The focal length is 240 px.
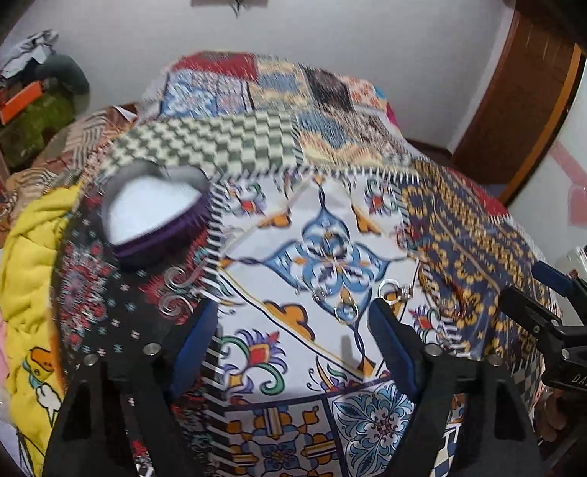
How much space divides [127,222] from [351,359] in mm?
195

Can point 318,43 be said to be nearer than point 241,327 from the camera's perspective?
No

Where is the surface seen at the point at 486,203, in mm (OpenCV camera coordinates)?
(286, -52, 259)

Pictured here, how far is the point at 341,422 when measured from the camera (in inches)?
4.25

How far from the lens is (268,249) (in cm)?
18.7

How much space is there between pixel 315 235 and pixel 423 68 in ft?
6.016

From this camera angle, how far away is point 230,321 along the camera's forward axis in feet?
0.464

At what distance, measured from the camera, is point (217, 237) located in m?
0.187

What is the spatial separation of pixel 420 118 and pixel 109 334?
2172mm

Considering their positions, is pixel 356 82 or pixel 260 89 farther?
pixel 356 82

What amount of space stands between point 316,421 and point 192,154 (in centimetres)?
26.7

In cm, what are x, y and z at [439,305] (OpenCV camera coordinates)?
(14.0, 6.4, 18.8)

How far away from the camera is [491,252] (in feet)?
0.640

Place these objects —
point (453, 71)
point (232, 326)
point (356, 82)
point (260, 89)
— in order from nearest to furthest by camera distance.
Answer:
point (232, 326) < point (260, 89) < point (356, 82) < point (453, 71)

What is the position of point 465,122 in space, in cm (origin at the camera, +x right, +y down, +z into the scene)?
(158.1, -106.7, 153.6)

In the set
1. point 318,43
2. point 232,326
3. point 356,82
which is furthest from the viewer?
point 318,43

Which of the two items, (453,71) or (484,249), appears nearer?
(484,249)

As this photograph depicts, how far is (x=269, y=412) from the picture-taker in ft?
0.349

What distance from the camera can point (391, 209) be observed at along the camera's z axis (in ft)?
0.798

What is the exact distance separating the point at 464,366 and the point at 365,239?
0.569 feet

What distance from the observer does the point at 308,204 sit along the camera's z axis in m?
0.223

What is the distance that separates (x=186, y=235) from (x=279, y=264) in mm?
77

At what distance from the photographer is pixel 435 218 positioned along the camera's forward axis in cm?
26.2
